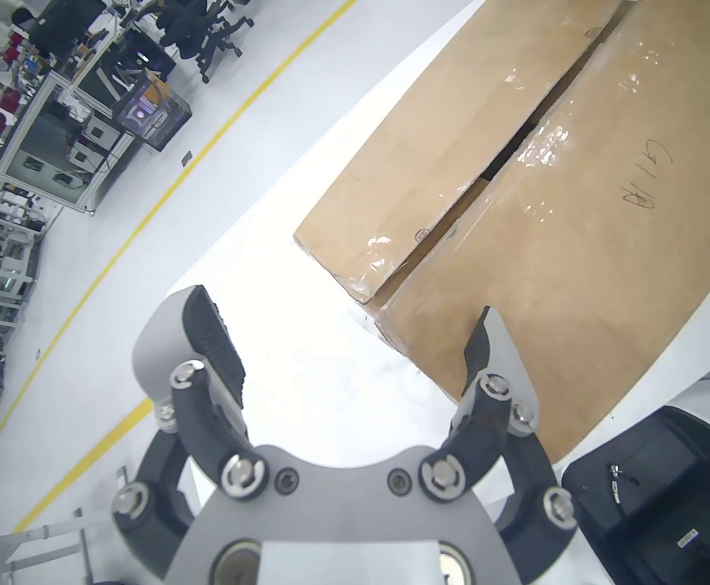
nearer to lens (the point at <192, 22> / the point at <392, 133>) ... point at <392, 133>
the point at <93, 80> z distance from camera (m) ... 2.01
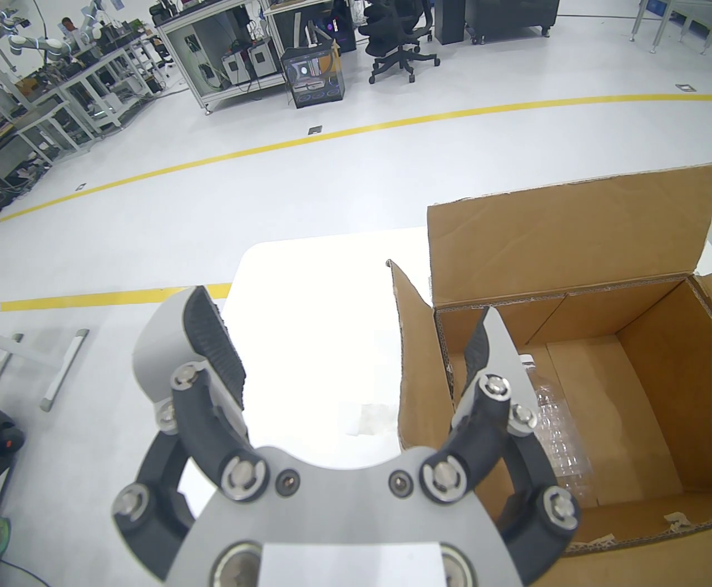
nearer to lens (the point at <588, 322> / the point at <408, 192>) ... point at <588, 322>
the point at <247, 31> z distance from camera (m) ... 2.73
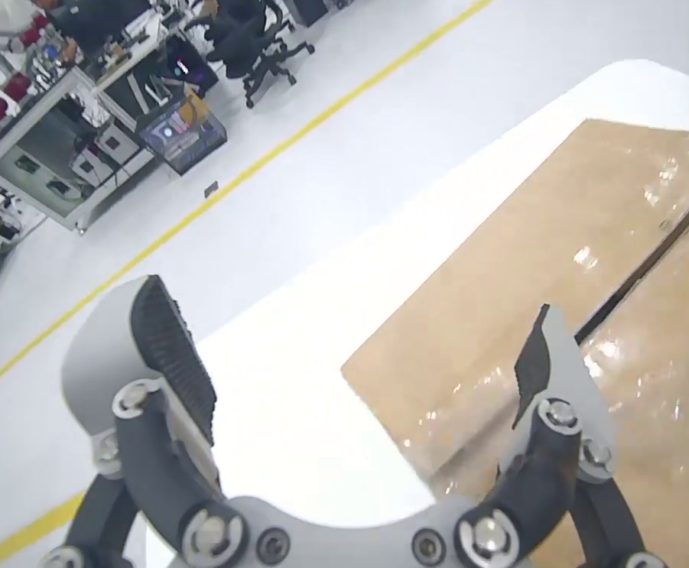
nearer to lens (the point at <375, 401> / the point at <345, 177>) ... point at <375, 401>
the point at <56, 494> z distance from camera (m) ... 1.58
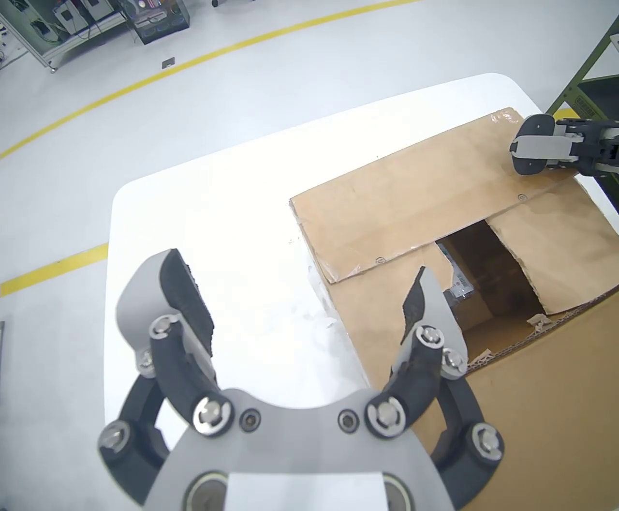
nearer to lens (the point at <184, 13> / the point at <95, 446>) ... point at <95, 446>
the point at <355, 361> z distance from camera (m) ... 0.35
